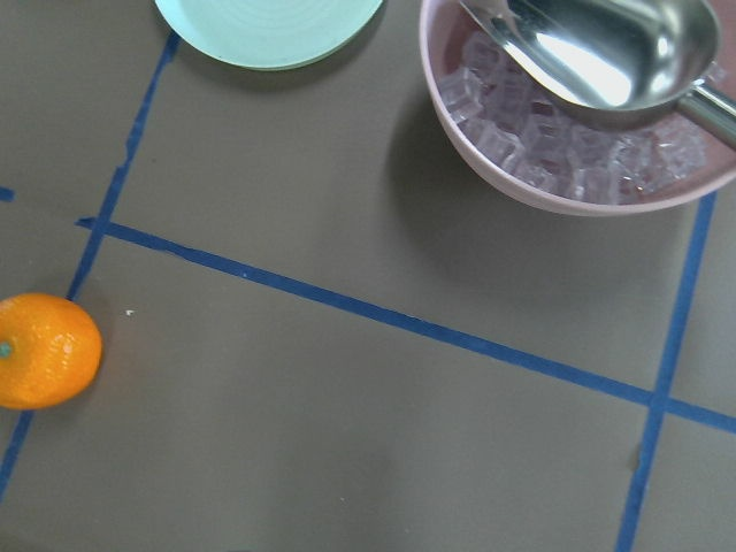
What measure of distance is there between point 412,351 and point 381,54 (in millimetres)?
217

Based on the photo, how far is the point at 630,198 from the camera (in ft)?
1.024

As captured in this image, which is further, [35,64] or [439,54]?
[35,64]

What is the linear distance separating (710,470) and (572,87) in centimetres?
25.9

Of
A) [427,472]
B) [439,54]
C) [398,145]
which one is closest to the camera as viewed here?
[439,54]

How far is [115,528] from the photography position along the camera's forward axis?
356 mm

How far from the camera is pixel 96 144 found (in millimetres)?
394

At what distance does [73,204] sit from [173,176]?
3.01 inches

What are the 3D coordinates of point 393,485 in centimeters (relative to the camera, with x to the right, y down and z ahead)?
(1.6, 13.9, 35.0)

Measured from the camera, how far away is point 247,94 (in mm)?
393

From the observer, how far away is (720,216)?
363mm

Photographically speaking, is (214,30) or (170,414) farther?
(214,30)

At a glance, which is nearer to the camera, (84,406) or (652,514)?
(652,514)

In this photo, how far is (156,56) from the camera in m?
0.401

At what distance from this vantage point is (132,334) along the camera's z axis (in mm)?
373

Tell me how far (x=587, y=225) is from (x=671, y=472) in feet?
0.554

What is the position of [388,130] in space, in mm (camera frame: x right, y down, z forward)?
(13, -104, 383)

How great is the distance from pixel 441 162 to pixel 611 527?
0.266 metres

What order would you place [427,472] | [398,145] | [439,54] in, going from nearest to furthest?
[439,54], [427,472], [398,145]

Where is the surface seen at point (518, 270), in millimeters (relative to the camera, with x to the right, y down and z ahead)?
(102, -2, 365)

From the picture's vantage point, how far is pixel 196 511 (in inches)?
13.96

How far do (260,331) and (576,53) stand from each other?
26.0cm

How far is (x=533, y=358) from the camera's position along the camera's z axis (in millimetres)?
357
